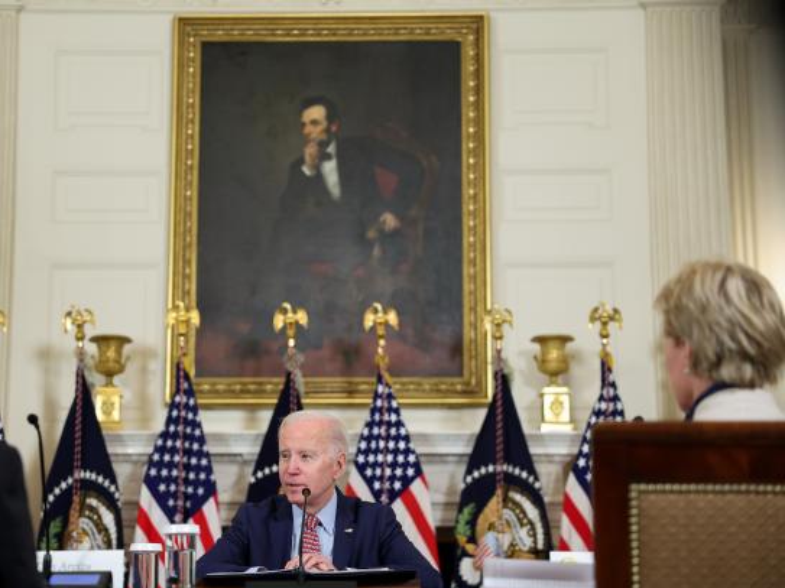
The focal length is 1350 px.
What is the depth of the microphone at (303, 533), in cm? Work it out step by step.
Edge pixels: (306, 487), (300, 581)
Real size across the line of sight ≈ 22.3 cm
Size in the image = sqrt((306 - 300)^2 + (581 - 487)^2) = 94 px
Depth = focal length * real size / size in the image = 1350 * 22.3 / 94 = 320.3 cm
